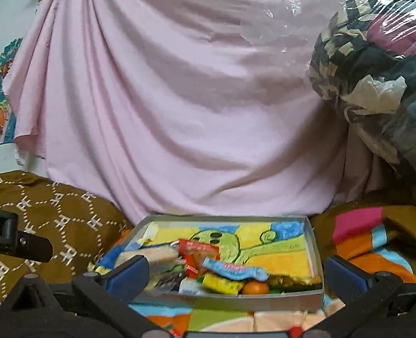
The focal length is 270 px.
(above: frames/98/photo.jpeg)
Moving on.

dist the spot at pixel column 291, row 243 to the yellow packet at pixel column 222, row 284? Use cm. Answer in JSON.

{"value_cm": 21.3}

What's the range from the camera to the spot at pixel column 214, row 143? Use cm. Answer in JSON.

{"value_cm": 61.4}

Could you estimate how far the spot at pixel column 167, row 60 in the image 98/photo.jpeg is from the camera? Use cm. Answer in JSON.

{"value_cm": 62.6}

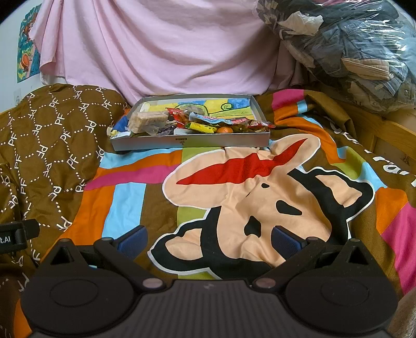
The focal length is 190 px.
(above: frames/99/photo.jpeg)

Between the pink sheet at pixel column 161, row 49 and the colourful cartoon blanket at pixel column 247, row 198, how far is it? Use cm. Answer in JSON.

{"value_cm": 52.8}

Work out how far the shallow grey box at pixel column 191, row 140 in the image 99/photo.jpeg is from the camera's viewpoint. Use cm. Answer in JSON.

{"value_cm": 38.7}

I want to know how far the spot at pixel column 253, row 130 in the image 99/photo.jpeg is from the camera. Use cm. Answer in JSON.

{"value_cm": 38.9}

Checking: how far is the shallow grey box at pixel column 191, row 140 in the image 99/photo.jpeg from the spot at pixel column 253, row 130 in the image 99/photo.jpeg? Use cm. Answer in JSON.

{"value_cm": 12.9}

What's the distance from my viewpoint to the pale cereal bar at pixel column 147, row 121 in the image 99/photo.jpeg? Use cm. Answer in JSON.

{"value_cm": 37.4}

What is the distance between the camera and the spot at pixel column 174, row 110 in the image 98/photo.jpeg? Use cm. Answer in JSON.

{"value_cm": 63.2}

